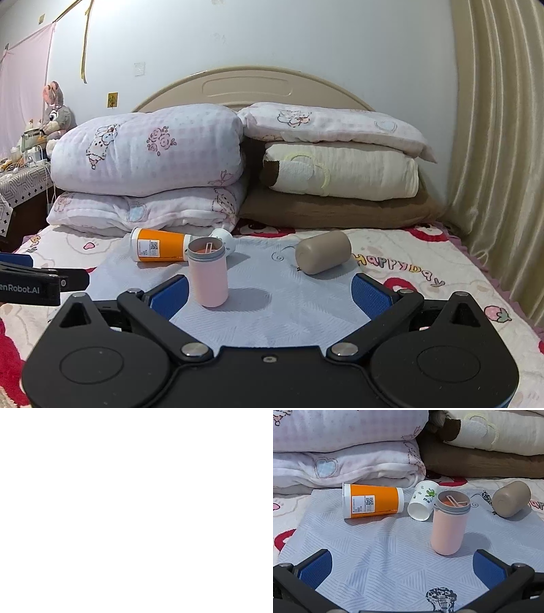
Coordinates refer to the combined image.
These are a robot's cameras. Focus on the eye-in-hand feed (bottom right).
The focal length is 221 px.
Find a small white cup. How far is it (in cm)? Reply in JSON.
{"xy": [424, 501], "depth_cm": 49.4}
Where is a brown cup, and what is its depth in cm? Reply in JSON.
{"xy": [511, 499], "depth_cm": 49.5}
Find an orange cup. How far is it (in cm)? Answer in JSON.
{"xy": [372, 505], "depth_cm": 48.4}
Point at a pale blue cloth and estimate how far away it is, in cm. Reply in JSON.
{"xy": [385, 551], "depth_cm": 41.9}
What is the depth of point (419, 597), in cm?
33.3
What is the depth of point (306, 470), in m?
0.588
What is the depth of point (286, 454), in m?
0.571
